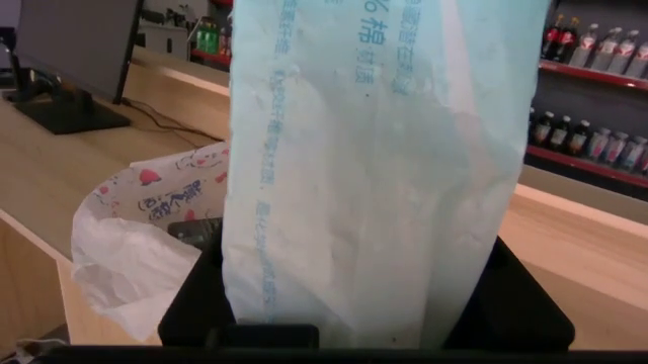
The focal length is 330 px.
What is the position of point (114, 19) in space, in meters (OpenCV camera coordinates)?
(-0.430, -0.338, 0.677)

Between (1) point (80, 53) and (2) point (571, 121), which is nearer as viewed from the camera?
(1) point (80, 53)

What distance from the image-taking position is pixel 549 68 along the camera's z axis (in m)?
1.719

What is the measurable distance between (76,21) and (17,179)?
41.0 centimetres

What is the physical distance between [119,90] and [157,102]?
298 millimetres

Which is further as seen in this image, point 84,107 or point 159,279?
point 84,107

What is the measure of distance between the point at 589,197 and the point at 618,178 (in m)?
1.582

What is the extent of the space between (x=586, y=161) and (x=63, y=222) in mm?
2182

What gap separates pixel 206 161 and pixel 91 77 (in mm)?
436

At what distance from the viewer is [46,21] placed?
2.644 feet

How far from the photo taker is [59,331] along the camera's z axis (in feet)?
4.316

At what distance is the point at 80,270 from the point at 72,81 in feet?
2.015

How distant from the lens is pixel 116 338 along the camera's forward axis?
412mm

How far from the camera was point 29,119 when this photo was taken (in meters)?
0.787

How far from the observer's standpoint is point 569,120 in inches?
74.08

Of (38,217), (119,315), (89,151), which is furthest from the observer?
(89,151)

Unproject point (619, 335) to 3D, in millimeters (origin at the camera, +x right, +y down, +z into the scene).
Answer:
(434, 224, 492)

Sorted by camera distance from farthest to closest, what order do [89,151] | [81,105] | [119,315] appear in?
[81,105], [89,151], [119,315]

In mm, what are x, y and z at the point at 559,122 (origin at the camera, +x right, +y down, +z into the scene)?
(1284, -333, 1811)

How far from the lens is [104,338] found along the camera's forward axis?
0.431 m

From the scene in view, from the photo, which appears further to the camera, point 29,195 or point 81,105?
point 81,105

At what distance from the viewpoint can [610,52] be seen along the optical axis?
1597 millimetres

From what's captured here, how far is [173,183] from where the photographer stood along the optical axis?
49.5 centimetres
